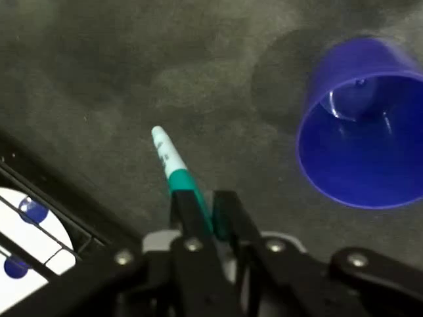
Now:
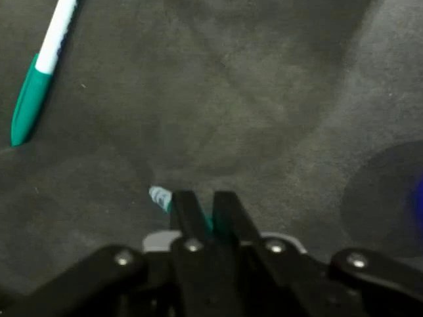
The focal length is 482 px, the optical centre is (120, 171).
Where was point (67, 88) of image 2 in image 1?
out of view
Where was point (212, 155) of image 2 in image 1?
[150, 22]
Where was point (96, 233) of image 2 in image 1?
[61, 82]
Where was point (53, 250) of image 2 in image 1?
[29, 93]
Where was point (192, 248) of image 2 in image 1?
on the gripper
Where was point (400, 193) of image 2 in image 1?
[299, 75]
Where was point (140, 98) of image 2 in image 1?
out of view
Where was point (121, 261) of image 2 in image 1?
on the gripper
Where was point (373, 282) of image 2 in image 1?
on the gripper
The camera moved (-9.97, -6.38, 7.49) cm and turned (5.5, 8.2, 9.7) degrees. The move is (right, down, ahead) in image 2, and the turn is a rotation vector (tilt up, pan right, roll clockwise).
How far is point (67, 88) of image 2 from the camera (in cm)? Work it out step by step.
Match in image 1: out of view, so can't triangulate
Depth ≈ 27.9 cm
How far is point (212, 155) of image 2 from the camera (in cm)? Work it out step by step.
Match in image 1: (150, 22)
Lens distortion: small
With the camera's turn undone = (150, 22) rotated by (-5.5, -8.2, -9.7) degrees = (60, 74)
Shift in x = 60 − 212 = -152 px
Pixels from centre = 60 − 120 = -60 px
Depth = (focal length × move right − pixels from centre × move ahead) / shift = (482 × (-9.97) − (-60) × 7.49) / (-152) = (-4805.54 − (-449.4)) / (-152) = -4356.14 / (-152) = 28.7 cm
